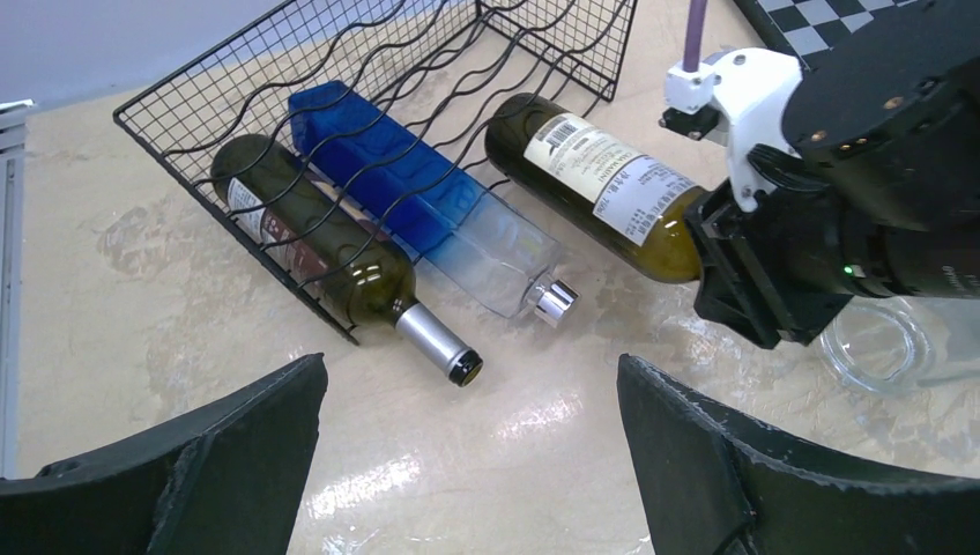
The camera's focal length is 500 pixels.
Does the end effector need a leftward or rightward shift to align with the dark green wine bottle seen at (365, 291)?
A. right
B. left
B
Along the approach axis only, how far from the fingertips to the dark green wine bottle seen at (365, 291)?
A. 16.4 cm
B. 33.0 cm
A
